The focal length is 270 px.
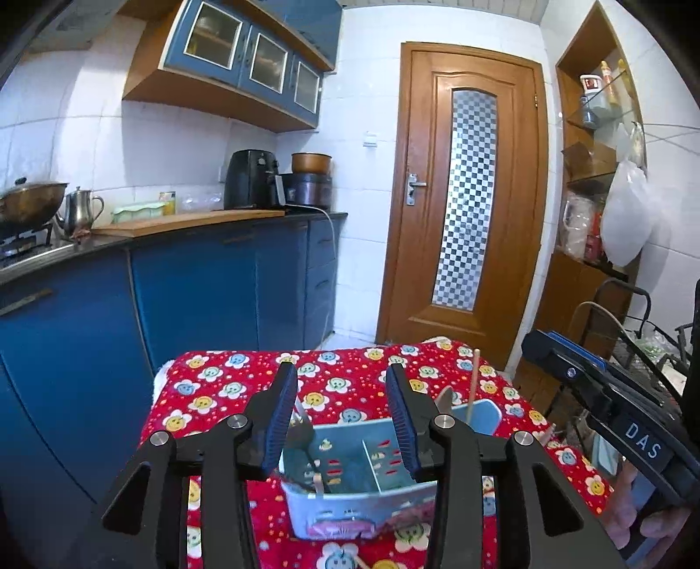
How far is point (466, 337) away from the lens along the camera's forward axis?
1.49 meters

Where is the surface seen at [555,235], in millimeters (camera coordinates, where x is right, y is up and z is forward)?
(1103, 335, 1065)

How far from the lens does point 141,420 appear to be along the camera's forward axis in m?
0.51

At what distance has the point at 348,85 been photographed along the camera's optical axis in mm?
1263

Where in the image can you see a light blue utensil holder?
[350,490]

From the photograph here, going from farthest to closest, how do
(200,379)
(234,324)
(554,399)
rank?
(234,324)
(554,399)
(200,379)

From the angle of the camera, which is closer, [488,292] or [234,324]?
[234,324]

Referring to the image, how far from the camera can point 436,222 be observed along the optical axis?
1370 millimetres

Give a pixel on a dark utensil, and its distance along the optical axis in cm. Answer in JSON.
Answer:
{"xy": [302, 437], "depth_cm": 17.7}

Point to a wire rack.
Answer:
(647, 345)

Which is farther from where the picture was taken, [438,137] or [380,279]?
[380,279]

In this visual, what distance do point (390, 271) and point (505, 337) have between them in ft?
2.64

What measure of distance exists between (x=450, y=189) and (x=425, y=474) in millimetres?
1493

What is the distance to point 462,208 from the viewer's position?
1.30 metres

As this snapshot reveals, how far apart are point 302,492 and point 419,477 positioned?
0.346 feet

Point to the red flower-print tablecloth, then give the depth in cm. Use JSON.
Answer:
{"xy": [227, 376], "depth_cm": 38.7}

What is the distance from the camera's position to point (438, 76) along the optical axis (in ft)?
3.52

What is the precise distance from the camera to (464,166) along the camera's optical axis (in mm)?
1223

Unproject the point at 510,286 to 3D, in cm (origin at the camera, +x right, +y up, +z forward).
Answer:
(93.1, 7.8, 131.1)

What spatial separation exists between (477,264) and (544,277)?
40.7 cm

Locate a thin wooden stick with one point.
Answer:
(473, 385)

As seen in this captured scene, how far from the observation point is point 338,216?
1.47 metres

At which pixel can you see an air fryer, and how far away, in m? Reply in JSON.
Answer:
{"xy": [253, 179], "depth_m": 1.037}
